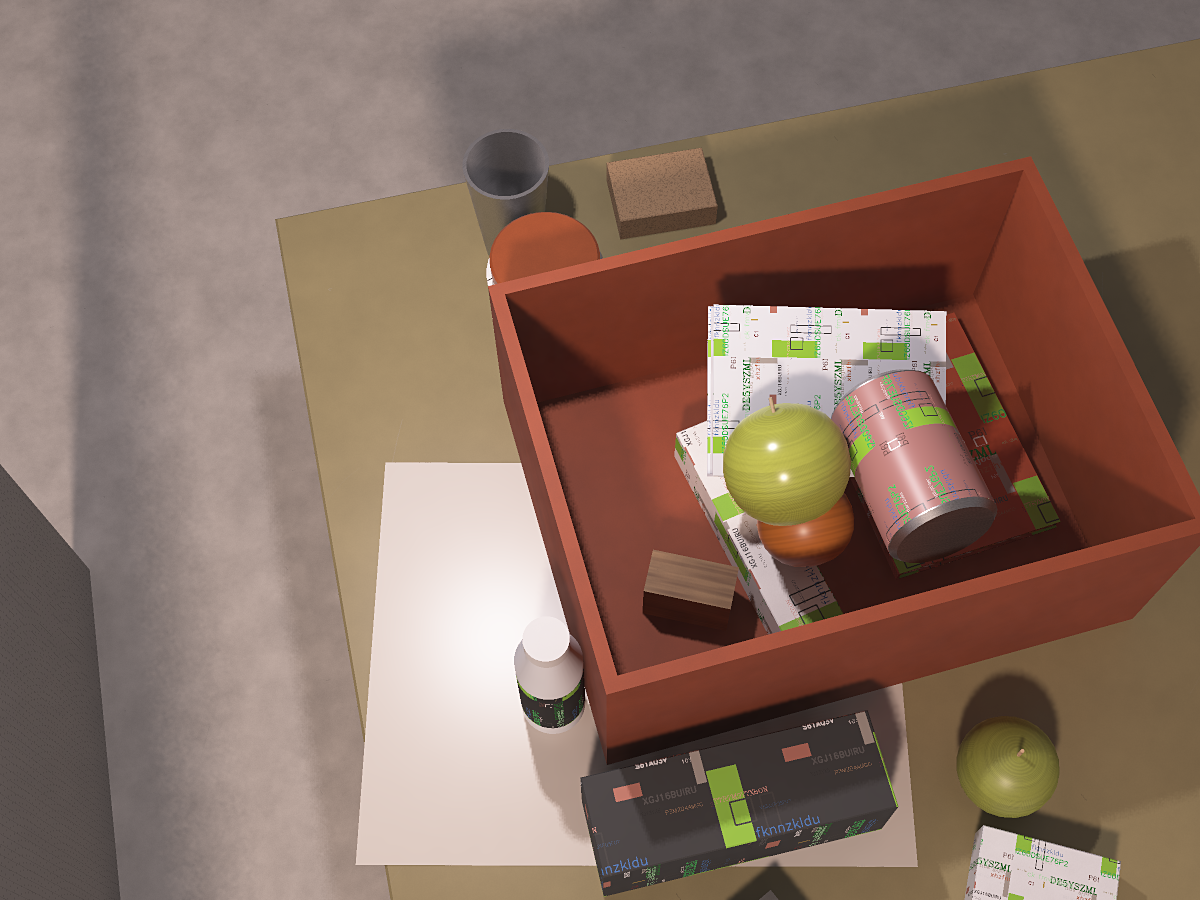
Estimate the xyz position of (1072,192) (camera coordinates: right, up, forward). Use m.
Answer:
(0.398, 0.217, 1.273)

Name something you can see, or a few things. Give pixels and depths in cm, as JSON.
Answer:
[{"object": "bottle", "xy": [550, 676], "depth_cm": 97.1}, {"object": "cup", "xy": [505, 175], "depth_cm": 120.8}]

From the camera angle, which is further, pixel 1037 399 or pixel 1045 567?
pixel 1037 399

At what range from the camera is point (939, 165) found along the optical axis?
4.218 feet

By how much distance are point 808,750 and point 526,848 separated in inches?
8.15

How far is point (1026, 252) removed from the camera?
1.105 metres

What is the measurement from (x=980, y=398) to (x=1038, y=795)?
318 millimetres

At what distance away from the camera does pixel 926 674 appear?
1084mm

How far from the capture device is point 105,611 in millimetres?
1777

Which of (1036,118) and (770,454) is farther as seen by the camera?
(1036,118)

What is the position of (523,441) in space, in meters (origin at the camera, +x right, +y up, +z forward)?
(-0.054, 0.006, 1.075)

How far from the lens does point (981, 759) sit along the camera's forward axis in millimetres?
1006

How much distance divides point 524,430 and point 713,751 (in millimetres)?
250

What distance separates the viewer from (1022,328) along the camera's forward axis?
1.146 m

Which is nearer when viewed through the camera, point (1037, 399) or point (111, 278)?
point (1037, 399)

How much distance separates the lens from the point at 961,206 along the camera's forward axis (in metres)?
1.097

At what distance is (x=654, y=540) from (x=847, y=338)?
0.700ft

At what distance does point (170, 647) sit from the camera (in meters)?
1.758
